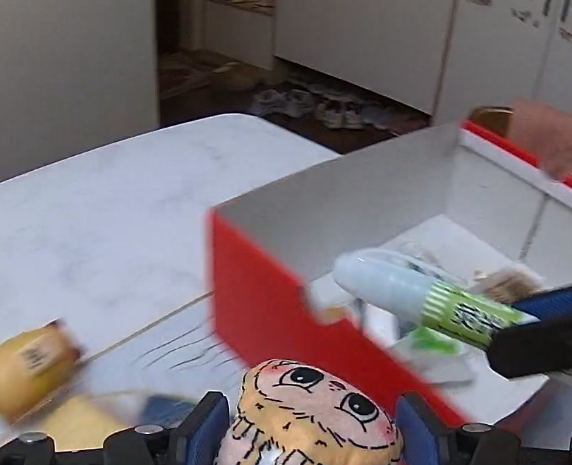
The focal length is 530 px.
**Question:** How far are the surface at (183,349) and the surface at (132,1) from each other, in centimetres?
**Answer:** 110.1 centimetres

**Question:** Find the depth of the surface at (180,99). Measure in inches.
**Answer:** 101.2 inches

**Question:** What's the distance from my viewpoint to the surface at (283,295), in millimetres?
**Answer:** 286 millimetres

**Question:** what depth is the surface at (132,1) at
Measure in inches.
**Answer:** 46.7 inches

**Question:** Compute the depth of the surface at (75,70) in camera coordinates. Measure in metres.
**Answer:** 1.161 metres

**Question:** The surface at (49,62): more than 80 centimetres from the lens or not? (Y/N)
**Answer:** Y

